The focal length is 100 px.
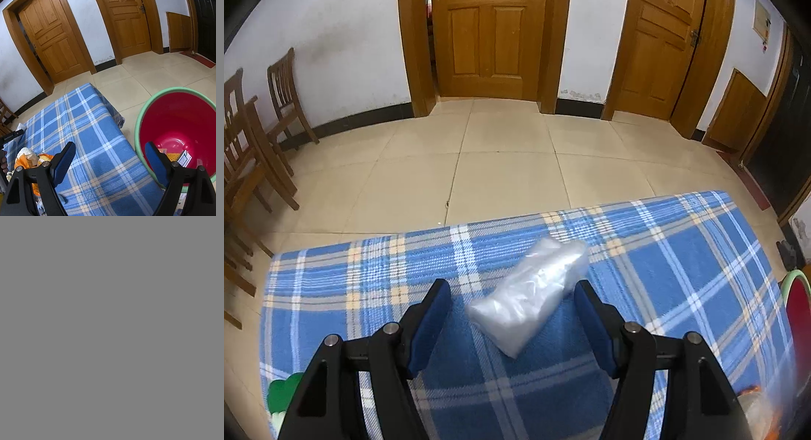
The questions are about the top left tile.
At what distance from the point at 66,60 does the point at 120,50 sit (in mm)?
987

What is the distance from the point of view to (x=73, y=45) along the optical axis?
1.43 meters

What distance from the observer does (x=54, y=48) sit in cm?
141.9

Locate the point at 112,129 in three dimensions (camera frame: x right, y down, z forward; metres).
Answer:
(0.008, 0.041, 0.195)

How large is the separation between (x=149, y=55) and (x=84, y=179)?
6.703 ft

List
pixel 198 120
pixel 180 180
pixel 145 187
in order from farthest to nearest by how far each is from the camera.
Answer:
pixel 198 120 > pixel 145 187 > pixel 180 180

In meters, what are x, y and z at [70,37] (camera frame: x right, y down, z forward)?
(-0.601, -1.140, 1.323)

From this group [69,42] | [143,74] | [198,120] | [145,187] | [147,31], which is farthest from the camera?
[147,31]

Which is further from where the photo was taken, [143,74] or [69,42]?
[69,42]

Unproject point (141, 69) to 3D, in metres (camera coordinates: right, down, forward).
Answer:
(0.469, -0.553, 1.378)

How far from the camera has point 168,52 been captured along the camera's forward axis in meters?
1.64

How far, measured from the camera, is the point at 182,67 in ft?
3.92

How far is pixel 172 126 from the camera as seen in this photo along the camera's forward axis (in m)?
0.33

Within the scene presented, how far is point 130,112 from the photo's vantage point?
0.92 metres

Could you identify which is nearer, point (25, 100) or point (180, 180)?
point (180, 180)

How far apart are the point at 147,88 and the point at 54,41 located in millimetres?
1621

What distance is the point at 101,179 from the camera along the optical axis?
0.14m

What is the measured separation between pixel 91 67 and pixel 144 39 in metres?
1.21

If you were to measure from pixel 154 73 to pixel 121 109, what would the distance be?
73.7 cm

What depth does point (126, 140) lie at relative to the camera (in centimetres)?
17.2

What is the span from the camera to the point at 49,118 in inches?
11.24

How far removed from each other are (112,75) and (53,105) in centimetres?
125.3
